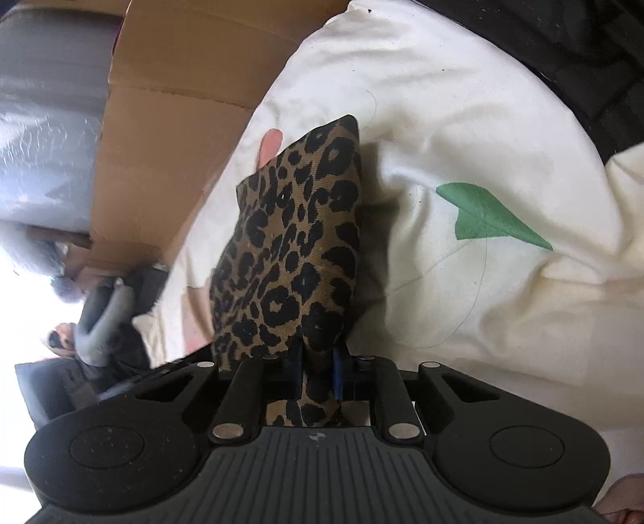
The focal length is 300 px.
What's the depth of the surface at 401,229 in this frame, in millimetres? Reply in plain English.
It's roughly 155 mm from the lens.
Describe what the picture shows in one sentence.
A black gripper holds a piece of leopard-print fabric over a rumpled white cloth with a green shape on it, with an open cardboard box nearby.
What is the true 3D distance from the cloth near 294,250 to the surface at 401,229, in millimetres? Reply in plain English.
I'd say 58 mm.
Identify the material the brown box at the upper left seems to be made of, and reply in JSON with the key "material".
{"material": "cardboard"}
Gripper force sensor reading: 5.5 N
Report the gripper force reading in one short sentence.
The gripper force reading is 5.5 N.
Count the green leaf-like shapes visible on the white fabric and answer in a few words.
One green shape.
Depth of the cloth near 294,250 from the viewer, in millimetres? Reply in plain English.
148 mm or so.
